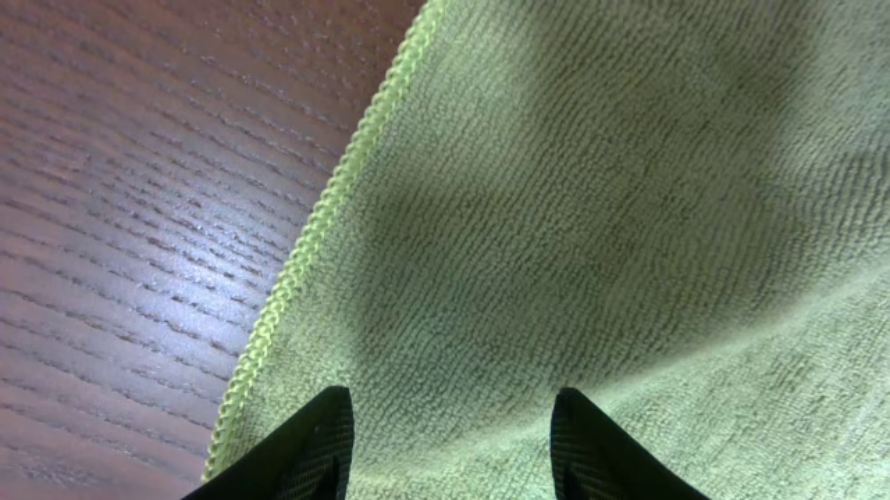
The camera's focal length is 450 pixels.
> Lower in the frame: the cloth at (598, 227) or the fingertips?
the fingertips
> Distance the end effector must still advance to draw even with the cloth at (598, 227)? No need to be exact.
3 centimetres
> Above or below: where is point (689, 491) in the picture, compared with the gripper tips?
below
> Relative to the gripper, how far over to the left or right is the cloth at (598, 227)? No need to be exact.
right 4 centimetres
